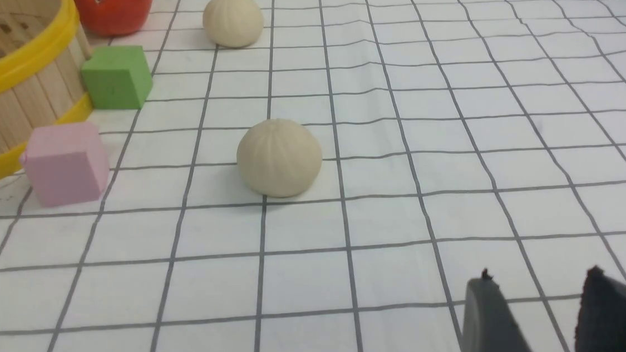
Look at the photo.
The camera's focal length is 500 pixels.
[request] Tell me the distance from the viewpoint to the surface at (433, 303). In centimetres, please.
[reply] 24.6
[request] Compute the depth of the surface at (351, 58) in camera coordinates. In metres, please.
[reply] 0.438
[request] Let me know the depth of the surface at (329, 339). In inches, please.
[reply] 9.2
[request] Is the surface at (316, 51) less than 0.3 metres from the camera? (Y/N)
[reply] N
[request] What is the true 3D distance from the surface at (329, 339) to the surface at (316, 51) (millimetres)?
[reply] 284
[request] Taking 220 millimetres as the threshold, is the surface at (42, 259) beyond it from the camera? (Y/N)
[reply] Y
